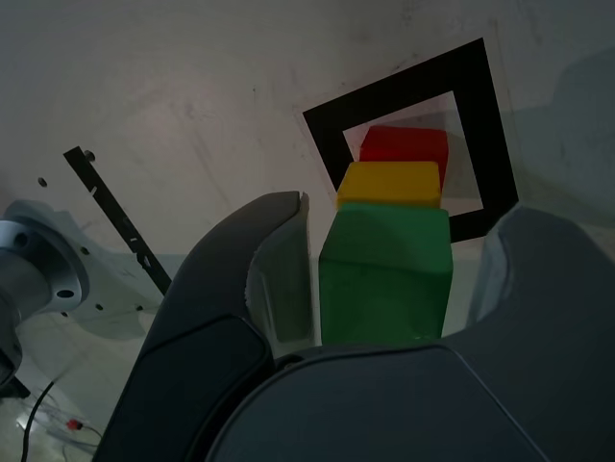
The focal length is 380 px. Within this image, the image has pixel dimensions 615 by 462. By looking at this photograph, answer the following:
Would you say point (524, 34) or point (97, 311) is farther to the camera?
point (97, 311)

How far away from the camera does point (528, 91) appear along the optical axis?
181 mm

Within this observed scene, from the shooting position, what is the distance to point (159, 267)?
319 millimetres

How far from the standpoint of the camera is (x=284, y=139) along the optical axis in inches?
9.01

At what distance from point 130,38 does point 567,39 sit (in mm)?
233

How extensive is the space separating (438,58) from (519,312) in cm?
15.9

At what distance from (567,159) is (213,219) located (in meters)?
0.22

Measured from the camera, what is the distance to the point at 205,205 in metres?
0.27

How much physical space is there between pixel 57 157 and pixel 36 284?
122 millimetres

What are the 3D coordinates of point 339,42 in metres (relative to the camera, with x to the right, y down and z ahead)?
(0.018, -0.098, 0.194)

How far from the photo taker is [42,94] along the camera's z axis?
26.3 cm

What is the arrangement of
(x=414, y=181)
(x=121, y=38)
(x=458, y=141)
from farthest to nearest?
(x=121, y=38) > (x=458, y=141) > (x=414, y=181)

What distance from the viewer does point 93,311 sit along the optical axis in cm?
38.2

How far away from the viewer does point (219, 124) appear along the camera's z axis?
0.776 ft

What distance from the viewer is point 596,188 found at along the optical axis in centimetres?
19.4

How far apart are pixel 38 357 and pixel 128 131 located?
0.38 metres

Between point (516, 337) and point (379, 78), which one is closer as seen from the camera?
point (516, 337)

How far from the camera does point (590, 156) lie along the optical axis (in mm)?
187

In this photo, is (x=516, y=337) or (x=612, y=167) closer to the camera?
(x=516, y=337)

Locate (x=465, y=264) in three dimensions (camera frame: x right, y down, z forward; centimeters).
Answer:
(10.2, 2.1, 23.6)

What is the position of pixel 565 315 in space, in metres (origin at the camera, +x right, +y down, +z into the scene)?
(0.045, 0.014, 0.064)

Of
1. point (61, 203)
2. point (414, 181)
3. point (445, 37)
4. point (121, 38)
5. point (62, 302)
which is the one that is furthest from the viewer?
point (62, 302)

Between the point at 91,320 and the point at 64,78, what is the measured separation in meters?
0.25
